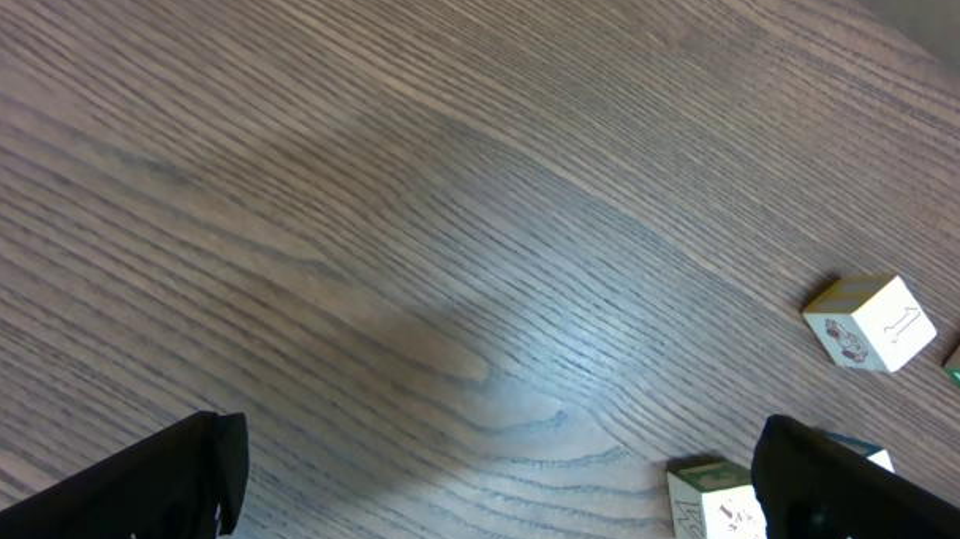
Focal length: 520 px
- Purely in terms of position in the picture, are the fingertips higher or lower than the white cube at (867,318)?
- lower
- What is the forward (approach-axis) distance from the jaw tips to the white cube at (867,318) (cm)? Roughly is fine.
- about 11 centimeters
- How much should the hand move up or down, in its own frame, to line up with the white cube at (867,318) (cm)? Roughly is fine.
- down by 4 centimeters
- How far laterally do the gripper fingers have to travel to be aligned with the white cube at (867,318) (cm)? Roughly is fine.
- right by 16 centimeters
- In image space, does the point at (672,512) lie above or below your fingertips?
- below
